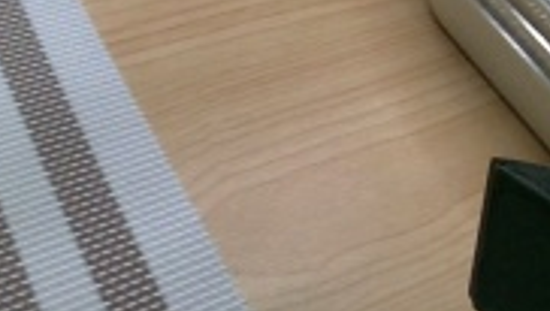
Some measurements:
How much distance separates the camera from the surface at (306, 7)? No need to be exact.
0.19m

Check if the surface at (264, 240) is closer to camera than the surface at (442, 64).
yes

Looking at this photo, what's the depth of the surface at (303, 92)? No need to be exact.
0.17m

